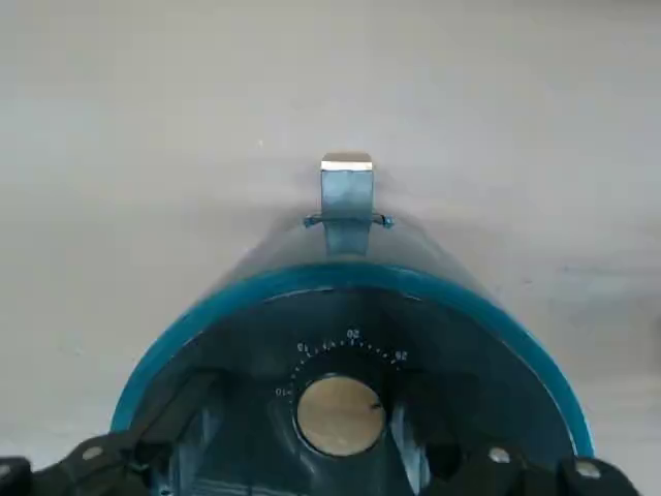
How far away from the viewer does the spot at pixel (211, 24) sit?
The spot at pixel (211, 24) sits about 387 mm away.
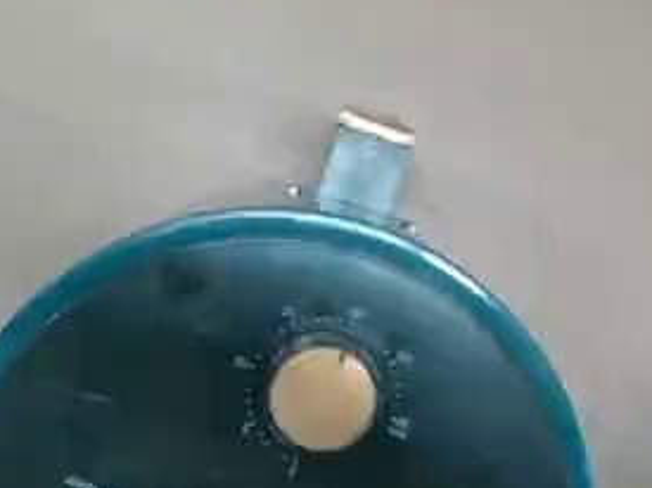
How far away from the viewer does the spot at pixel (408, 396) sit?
The spot at pixel (408, 396) sits about 284 mm away.
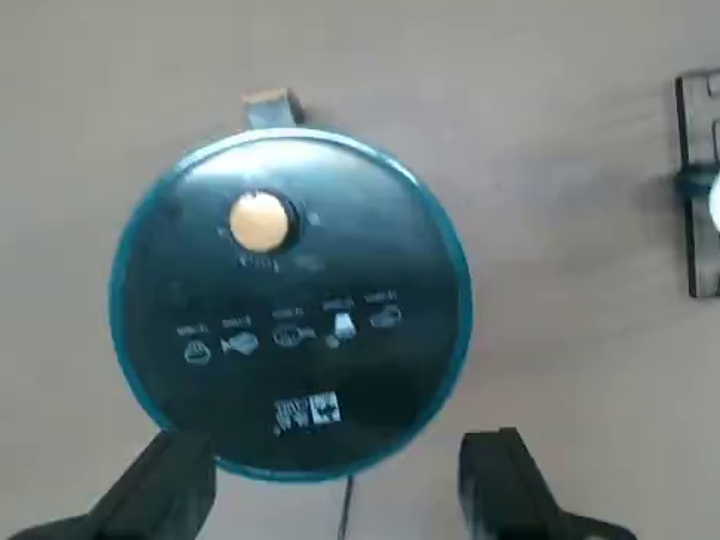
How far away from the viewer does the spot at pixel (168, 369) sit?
The spot at pixel (168, 369) sits about 338 mm away.
